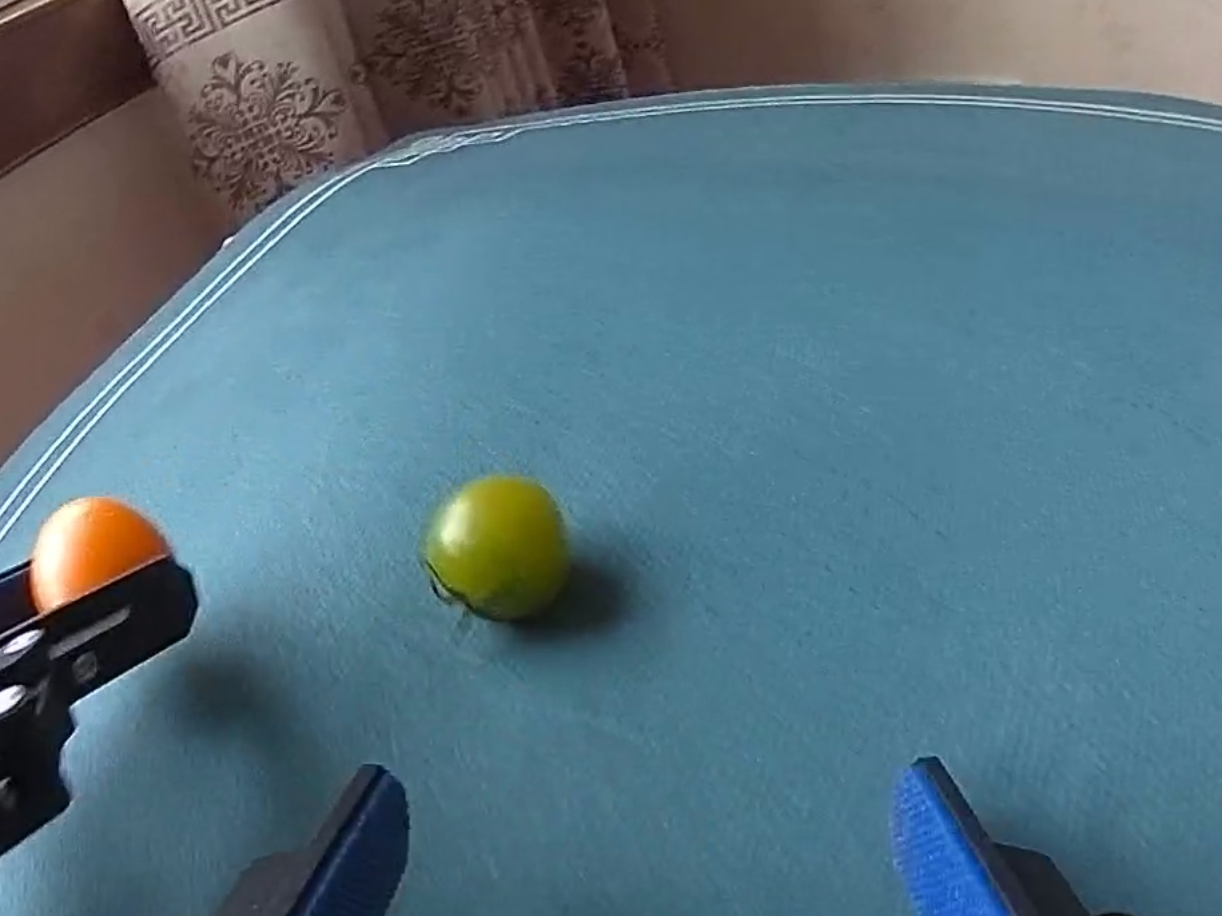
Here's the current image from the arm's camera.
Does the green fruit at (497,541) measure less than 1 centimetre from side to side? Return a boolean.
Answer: False
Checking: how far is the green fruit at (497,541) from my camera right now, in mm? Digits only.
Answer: 159
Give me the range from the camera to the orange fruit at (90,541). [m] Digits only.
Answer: 0.149
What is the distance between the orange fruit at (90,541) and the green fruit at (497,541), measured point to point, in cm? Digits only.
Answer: 9.3
